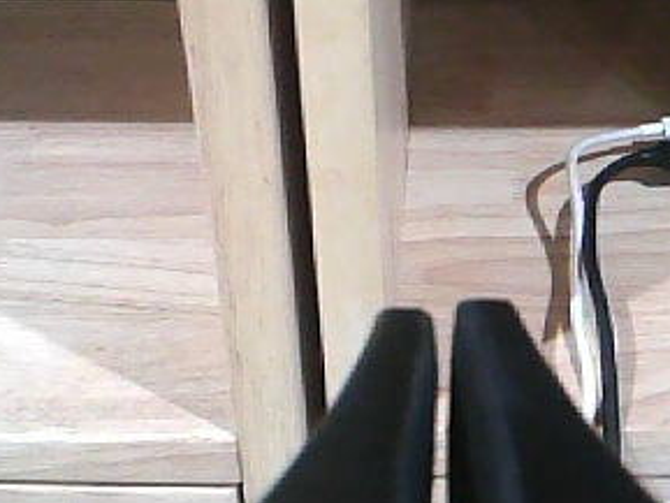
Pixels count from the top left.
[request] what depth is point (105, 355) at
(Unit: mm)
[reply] Maybe 359 mm.
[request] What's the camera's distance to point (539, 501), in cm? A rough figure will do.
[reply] Looks like 8 cm.
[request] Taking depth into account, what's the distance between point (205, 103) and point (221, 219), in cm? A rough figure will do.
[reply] They're about 3 cm apart.
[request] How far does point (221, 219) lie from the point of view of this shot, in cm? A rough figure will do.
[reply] 28 cm or so.
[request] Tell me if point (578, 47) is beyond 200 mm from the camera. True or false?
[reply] True
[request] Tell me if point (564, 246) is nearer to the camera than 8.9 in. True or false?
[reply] False
